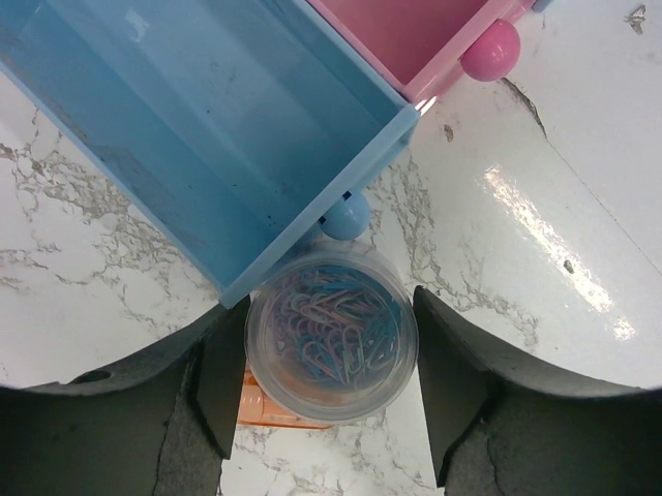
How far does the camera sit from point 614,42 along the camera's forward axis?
0.163 meters

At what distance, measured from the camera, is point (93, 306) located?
0.201 m

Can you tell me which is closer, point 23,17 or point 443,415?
point 443,415

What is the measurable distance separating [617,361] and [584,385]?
0.146 meters

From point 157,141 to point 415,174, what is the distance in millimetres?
107

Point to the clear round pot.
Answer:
(331,358)

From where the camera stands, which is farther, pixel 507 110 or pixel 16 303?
pixel 16 303

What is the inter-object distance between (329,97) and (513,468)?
15.1 cm

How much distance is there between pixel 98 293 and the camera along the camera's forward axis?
20.0 cm

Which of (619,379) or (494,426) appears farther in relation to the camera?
(619,379)

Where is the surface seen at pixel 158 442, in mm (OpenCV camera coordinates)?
(-32, 35, 73)

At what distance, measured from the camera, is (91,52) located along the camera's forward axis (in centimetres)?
17.8

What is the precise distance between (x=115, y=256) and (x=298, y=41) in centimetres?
13.3

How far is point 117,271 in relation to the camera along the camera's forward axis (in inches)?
7.78

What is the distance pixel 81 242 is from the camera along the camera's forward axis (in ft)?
0.649

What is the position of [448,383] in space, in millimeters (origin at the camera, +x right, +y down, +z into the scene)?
(29, 35, 105)

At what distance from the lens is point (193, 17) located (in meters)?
0.176

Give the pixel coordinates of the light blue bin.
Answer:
(320, 220)

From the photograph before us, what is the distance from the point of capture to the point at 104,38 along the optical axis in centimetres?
18.2
